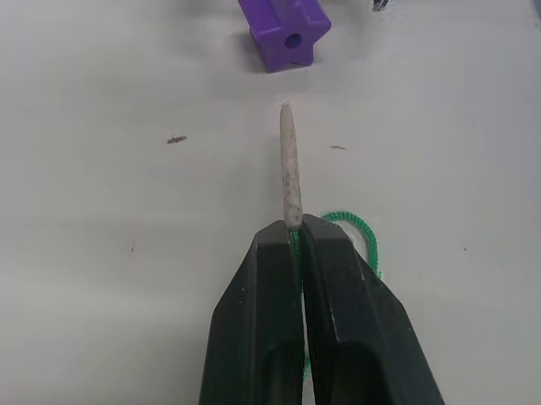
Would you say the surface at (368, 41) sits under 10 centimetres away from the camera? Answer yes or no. No.
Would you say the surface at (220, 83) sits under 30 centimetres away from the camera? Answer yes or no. Yes.
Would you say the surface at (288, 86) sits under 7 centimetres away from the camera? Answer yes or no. No.
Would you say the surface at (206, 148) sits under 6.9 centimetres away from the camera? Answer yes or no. No.
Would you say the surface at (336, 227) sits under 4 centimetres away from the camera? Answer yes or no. No.
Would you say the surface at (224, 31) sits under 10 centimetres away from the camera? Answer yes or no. No.
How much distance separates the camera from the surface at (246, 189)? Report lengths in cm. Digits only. 12.8
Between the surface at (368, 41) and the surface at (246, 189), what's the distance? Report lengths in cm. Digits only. 9.3
